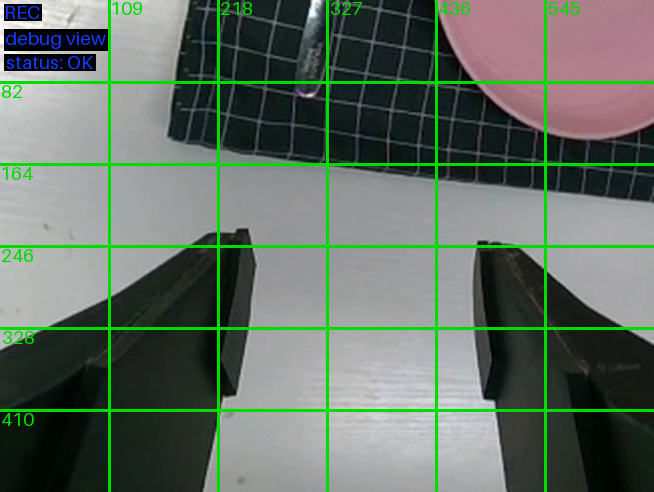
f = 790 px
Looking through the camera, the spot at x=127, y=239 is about 38.9 cm away.
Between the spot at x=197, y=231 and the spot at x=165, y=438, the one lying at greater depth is the spot at x=197, y=231.
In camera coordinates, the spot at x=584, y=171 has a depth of 43.3 cm.
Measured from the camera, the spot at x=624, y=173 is 44.0 cm away.
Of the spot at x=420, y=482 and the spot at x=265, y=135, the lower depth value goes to the spot at x=265, y=135.
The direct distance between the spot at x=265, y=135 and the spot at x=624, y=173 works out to 21.0 cm.
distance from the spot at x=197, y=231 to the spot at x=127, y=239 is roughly 3.3 cm
